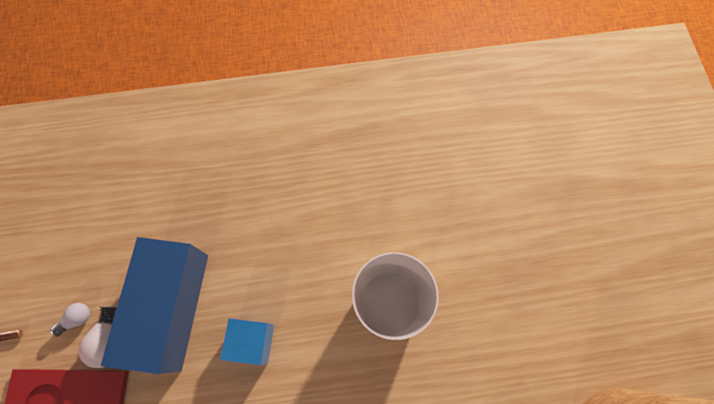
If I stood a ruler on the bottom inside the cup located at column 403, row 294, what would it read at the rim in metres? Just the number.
0.074
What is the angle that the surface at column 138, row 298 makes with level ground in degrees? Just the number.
0
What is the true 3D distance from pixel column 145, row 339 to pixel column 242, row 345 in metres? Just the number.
0.084
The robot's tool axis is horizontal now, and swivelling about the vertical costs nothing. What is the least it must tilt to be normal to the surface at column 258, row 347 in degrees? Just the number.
89
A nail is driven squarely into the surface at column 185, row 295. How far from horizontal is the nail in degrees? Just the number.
0
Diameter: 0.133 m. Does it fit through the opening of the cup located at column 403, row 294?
nope
